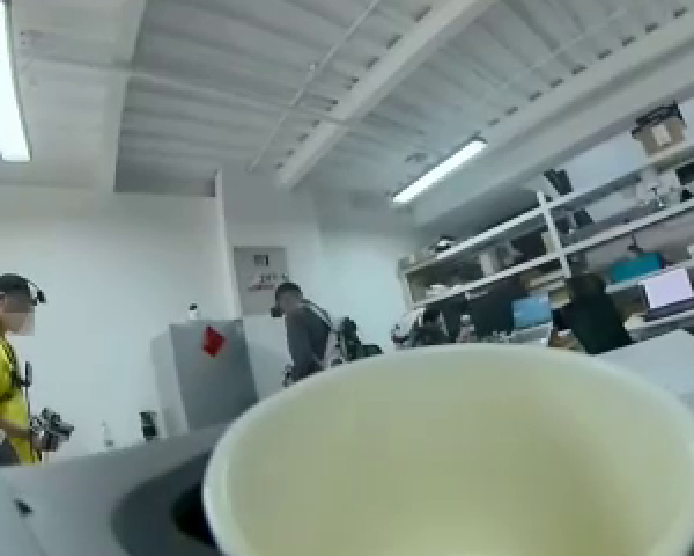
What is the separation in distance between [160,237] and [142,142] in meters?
0.76

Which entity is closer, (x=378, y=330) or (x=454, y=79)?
(x=454, y=79)

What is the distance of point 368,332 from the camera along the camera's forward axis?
3.59 metres

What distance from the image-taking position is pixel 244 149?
9.840 feet

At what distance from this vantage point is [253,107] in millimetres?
2504

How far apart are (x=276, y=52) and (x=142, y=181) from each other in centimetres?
176.3

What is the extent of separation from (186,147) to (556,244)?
314.2 centimetres

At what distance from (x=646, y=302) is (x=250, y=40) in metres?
3.09

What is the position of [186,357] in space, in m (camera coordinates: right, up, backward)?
(-1.002, -0.487, -2.194)

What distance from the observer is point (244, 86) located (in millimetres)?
2263

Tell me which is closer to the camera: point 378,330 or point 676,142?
point 676,142

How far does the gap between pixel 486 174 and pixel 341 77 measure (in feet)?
7.00

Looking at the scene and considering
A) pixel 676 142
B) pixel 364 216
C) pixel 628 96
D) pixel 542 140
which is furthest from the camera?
pixel 364 216

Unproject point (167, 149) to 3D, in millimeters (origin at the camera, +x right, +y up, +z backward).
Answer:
(-1512, 1002, -2791)

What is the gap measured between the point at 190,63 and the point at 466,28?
1785 millimetres

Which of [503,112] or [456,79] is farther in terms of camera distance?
[503,112]

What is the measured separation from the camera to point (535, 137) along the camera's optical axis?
3079 mm

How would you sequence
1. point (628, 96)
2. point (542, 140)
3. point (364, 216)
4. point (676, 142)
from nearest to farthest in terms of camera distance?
1. point (676, 142)
2. point (628, 96)
3. point (542, 140)
4. point (364, 216)

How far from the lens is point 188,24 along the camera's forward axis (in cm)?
170.4

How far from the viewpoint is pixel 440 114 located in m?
2.84

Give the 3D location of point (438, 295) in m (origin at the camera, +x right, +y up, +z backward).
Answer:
(0.956, -0.195, -3.634)

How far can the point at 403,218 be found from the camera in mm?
4363

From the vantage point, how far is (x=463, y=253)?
3.62 metres
